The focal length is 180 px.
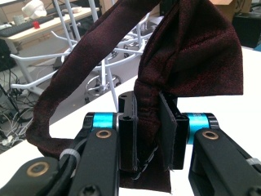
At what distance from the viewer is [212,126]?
77 millimetres

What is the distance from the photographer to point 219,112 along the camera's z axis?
386 mm

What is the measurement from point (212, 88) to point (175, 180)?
23.3 cm

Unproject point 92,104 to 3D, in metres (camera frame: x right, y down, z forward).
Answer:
(-0.105, 0.017, 0.488)

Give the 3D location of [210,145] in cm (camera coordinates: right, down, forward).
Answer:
(2.8, 1.7, 6.2)

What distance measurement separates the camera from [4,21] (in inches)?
60.71

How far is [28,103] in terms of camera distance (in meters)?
1.611

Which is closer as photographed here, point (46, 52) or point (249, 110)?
point (249, 110)

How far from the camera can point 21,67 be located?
1.546 metres

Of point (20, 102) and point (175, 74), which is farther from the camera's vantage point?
point (20, 102)

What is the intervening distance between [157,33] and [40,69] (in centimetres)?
244.8

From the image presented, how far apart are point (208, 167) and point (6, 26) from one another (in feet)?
5.478

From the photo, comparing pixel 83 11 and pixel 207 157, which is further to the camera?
pixel 83 11

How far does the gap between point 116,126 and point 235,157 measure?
0.045 m

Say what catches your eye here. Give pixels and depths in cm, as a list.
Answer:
- dark red cloth (183, 52): 9.0 cm

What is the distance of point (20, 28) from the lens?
121.5 cm

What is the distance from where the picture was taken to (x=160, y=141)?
0.091m

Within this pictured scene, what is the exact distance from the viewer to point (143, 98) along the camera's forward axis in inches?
3.72
